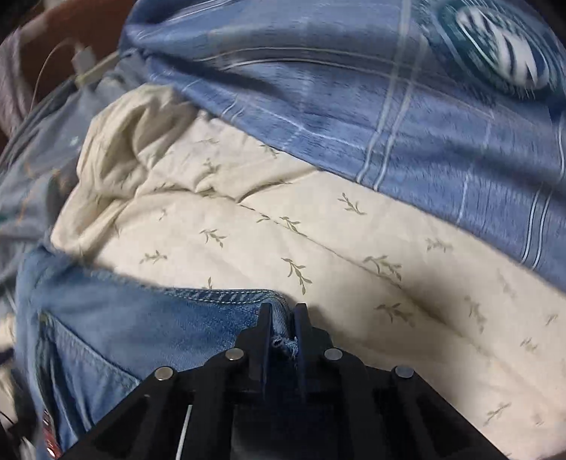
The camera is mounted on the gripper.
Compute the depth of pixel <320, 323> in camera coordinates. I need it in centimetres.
12.2
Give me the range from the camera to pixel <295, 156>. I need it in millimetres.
199
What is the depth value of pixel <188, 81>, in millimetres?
228
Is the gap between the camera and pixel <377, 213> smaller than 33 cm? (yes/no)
yes
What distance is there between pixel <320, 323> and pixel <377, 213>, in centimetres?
8.5
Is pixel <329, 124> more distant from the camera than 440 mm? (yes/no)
no
